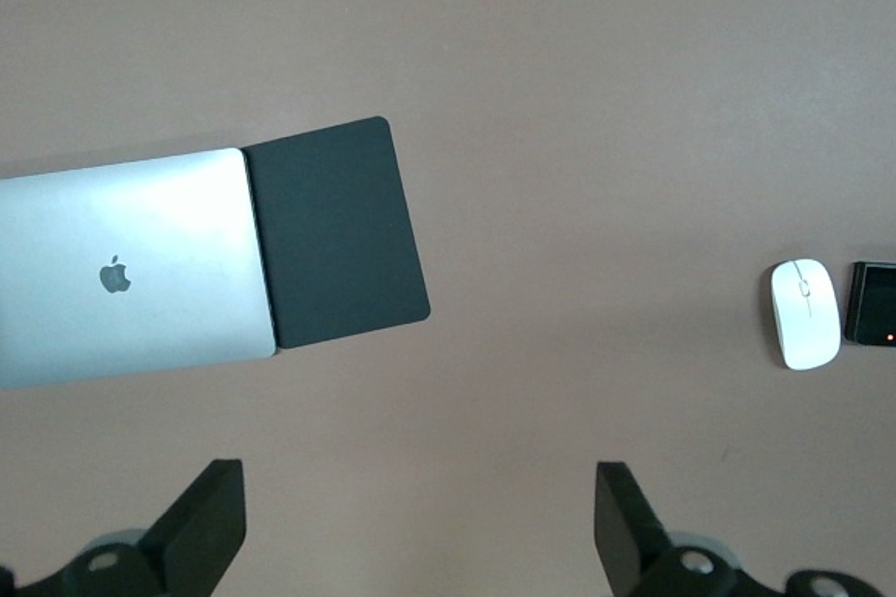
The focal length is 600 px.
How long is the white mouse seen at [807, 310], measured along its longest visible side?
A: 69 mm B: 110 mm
B: 110 mm
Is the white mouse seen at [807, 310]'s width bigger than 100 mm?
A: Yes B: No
B: No
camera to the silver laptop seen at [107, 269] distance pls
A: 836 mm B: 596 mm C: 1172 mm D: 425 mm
B: 596 mm
